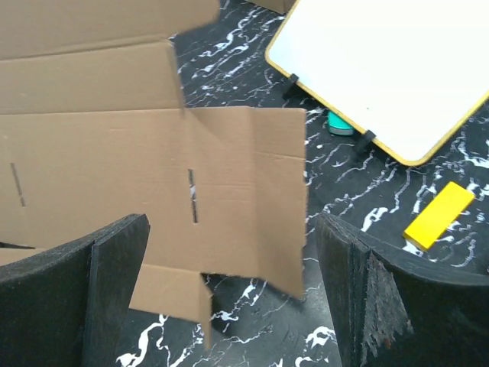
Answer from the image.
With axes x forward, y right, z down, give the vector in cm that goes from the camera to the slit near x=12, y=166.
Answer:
(38.1, -29.8, -2.6)
